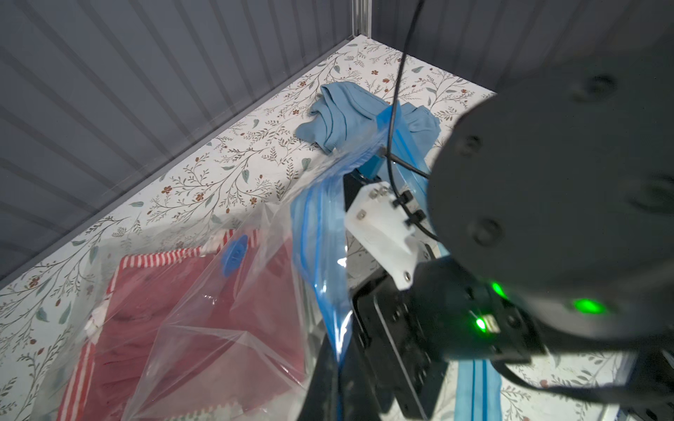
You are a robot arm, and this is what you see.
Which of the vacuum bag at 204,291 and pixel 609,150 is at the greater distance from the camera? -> The vacuum bag at 204,291
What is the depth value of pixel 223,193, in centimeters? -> 44.1 centimetres
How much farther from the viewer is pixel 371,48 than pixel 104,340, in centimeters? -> 31.0 centimetres
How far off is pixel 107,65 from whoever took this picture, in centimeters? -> 37.2 centimetres
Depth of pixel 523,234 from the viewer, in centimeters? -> 5.1 centimetres
